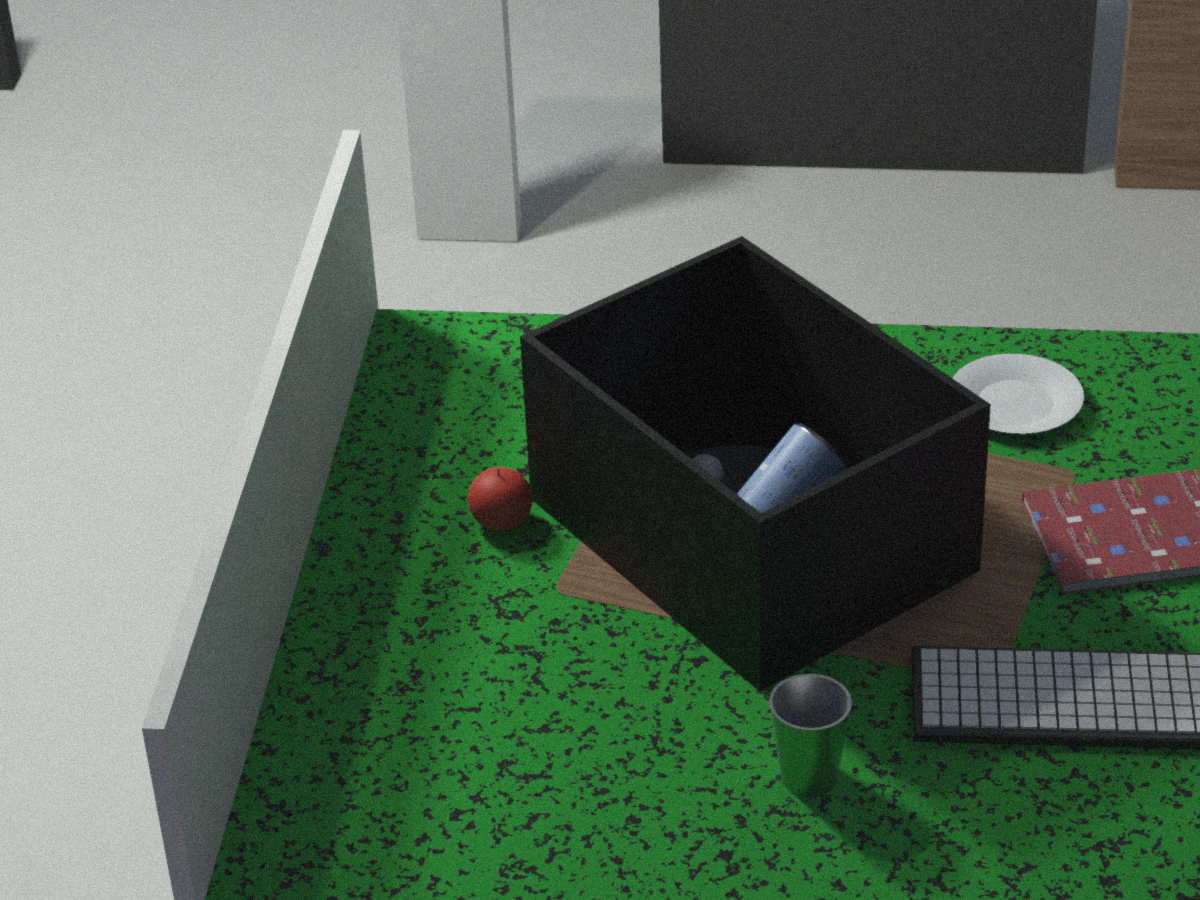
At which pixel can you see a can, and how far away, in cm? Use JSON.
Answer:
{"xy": [792, 469], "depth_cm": 291.8}

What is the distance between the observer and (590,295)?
4.640 metres

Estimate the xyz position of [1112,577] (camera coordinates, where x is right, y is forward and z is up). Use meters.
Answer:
(0.535, 2.892, -0.133)

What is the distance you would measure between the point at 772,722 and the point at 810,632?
0.569 ft

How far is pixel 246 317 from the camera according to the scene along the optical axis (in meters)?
4.625

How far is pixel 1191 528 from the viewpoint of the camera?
2.950 meters

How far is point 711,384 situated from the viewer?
10.267 feet

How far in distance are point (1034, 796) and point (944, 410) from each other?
1.383ft

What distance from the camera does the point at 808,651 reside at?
2.811 m

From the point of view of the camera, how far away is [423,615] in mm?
2906

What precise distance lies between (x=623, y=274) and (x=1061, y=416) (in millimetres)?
1661

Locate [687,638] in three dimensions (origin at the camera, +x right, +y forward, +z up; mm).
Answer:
(90, 2862, -195)

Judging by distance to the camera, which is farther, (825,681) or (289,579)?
(289,579)

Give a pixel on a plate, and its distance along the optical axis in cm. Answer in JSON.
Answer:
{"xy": [1023, 391], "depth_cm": 317.1}

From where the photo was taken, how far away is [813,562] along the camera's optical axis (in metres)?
2.743

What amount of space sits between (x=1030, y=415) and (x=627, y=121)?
6.797ft

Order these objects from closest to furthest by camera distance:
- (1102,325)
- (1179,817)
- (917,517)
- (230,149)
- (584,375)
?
(1179,817) → (917,517) → (584,375) → (1102,325) → (230,149)

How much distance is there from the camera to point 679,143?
4.927 m

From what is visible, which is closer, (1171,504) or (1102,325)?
(1171,504)
